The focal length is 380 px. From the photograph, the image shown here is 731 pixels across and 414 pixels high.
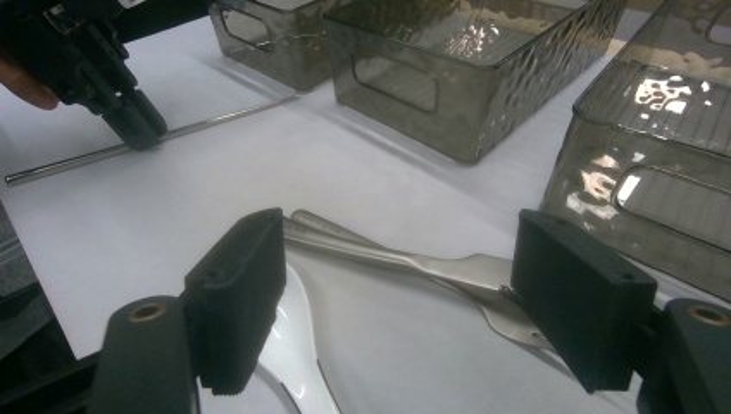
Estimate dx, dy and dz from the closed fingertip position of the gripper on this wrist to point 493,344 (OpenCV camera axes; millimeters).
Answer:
(55, 61, 73)

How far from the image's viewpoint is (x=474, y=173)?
27.2 centimetres

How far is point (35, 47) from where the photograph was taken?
0.748 feet

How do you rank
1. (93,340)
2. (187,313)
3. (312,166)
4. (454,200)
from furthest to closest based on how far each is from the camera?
(312,166), (454,200), (93,340), (187,313)

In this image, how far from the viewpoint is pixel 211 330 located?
65 mm

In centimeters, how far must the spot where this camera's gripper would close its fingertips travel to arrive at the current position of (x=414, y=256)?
10.6

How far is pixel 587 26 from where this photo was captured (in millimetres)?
307

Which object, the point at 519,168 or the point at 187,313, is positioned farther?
the point at 519,168

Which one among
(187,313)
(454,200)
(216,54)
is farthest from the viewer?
(216,54)

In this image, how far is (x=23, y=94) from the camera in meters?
0.24

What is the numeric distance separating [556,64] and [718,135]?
0.439 feet

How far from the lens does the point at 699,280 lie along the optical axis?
0.19 meters

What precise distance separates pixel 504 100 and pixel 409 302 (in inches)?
6.01

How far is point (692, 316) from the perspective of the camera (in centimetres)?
6.2

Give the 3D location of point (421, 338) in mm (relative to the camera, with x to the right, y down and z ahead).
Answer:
(29, 67, 189)

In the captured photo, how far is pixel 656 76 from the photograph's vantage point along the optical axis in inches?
13.85

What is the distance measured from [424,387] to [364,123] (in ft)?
0.72

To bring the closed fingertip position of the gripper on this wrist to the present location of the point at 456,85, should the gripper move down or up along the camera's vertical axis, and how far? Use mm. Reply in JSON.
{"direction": "up", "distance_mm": 85}

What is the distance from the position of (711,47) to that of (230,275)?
1.482ft

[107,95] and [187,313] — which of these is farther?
[107,95]

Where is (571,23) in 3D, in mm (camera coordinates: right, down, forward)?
(154, -137, 278)

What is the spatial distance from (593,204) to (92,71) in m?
0.33

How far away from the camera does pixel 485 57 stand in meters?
0.39

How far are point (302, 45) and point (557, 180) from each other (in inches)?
9.47

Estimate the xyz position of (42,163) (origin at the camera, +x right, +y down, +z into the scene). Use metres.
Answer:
(-0.267, -0.036, 0.307)

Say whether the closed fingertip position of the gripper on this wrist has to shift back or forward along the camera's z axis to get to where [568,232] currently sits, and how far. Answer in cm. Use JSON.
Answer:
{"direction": "back", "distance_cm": 2.5}

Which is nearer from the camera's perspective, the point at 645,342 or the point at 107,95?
the point at 645,342
